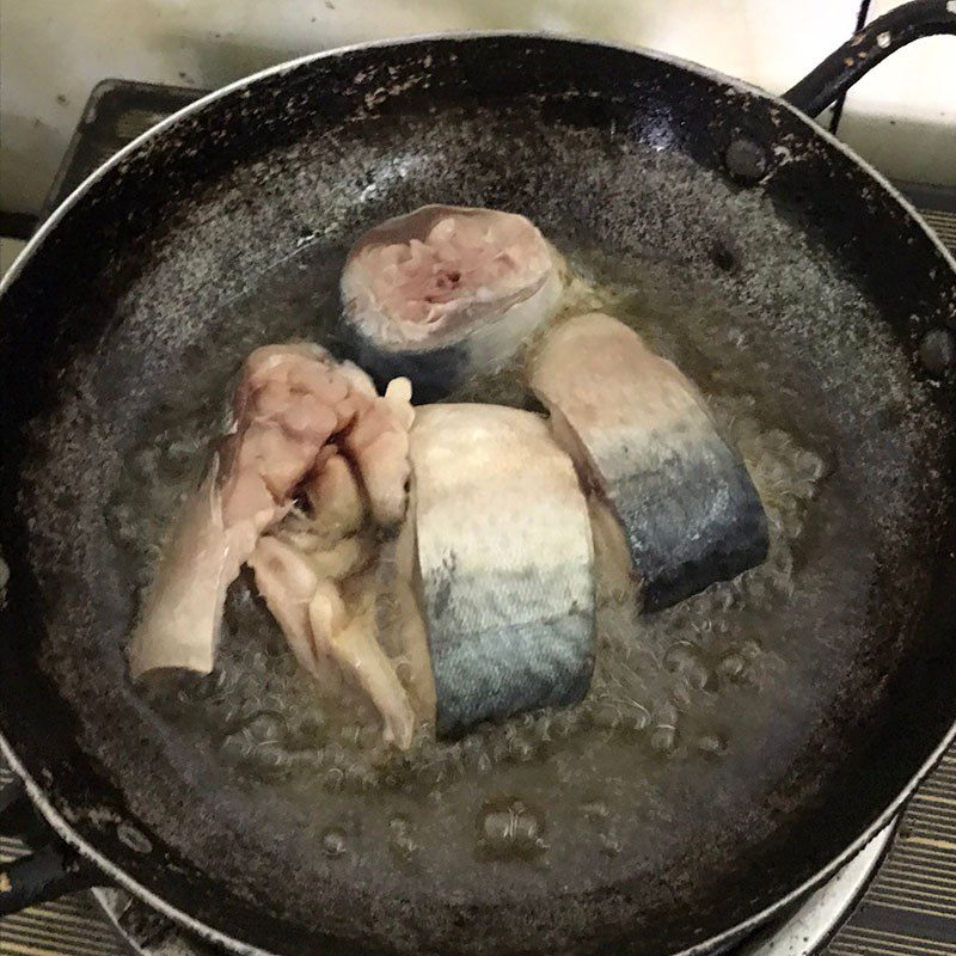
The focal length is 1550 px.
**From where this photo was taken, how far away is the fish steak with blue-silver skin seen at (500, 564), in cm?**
41.3

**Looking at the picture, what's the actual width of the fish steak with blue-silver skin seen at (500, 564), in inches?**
1.8

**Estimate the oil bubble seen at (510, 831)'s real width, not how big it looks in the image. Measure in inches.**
0.7

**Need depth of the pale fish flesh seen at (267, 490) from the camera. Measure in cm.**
42.9

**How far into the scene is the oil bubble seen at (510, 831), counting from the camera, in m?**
0.422

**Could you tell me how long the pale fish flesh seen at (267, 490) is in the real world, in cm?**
10.6

